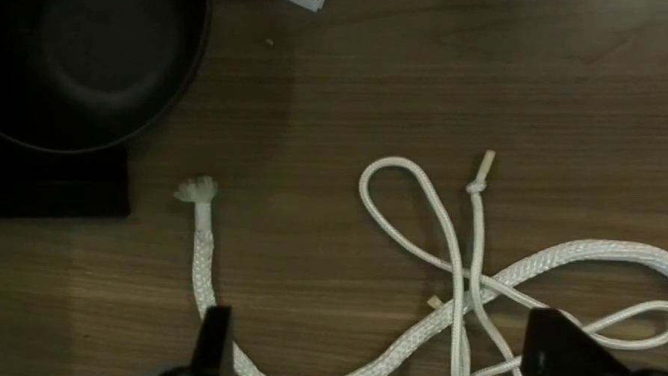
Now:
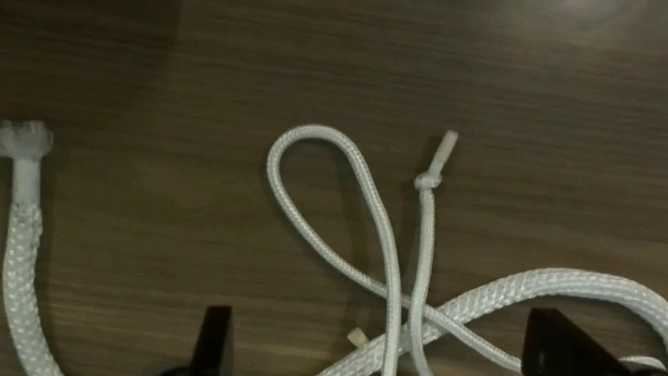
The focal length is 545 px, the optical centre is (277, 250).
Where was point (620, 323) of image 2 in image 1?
[640, 277]
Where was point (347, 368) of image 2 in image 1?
[428, 324]
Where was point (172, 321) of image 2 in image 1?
[303, 300]
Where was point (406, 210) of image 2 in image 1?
[462, 209]
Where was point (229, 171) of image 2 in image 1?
[333, 194]
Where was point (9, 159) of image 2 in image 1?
[192, 203]
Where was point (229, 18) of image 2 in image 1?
[325, 92]
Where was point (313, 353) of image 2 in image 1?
[403, 315]
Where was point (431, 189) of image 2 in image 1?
[479, 192]
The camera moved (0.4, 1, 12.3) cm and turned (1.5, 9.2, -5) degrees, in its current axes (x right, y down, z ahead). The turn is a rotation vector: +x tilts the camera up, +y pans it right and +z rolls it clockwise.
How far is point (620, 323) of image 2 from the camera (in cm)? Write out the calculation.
Match in image 1: (640, 277)
Lens distortion: small
With the camera's turn undone = (640, 277) rotated by (-1.5, -9.2, 5) degrees = (522, 314)
Disparity in x = 522 - 620 = -98 px
Pixels from centre = 522 - 277 = 245 px
Depth = (focal length * move right - pixels from centre * move ahead) / disparity = (545 * 0.4 - 245 * 12.3) / (-98) = (218 - 3013.5) / (-98) = -2795.5 / (-98) = 28.5 cm
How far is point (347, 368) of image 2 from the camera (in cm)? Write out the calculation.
Match in image 1: (428, 324)
Lens distortion: small
With the camera's turn undone = (428, 324) rotated by (-1.5, -9.2, 5) degrees = (330, 345)
Disparity in y = 345 - 368 = -23 px
Pixels from centre = 345 - 250 = 95 px
Depth = (focal length * move down - pixels from centre * move ahead) / disparity = (545 * 1 - 95 * 12.3) / (-23) = (545 - 1168.5) / (-23) = -623.5 / (-23) = 27.1 cm
